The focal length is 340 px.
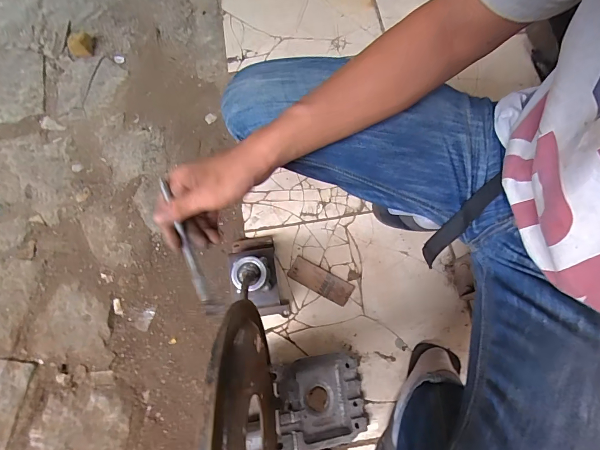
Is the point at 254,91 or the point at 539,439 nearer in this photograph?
the point at 539,439

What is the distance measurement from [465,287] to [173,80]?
2.546 ft

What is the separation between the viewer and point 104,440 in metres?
0.58

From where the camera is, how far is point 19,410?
1.957 feet

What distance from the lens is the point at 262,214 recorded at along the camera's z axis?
71.3cm

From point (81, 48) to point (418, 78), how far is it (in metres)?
0.85

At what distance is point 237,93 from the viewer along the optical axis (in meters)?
0.42

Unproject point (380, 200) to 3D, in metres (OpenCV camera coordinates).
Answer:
(0.124, -0.038, 0.521)

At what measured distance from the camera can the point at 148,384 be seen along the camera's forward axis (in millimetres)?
617

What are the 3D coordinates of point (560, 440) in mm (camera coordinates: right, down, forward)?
(179, 148, 234)

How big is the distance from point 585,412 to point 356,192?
0.36 meters

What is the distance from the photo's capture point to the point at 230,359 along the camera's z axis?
341mm

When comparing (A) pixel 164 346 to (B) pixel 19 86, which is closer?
(A) pixel 164 346

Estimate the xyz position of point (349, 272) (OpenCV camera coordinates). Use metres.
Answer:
(0.098, 0.094, 0.676)

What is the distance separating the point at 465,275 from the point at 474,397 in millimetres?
286

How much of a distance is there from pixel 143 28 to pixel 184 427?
0.90m

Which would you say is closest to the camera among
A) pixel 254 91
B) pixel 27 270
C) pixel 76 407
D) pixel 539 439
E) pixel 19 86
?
pixel 539 439

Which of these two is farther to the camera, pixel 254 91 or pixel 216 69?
pixel 216 69

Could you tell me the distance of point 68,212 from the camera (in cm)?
71.1

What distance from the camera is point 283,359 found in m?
0.62

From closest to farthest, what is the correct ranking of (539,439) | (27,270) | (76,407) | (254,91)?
(539,439) < (254,91) < (76,407) < (27,270)

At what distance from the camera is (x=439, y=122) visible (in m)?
0.40

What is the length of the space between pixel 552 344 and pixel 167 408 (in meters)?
0.59
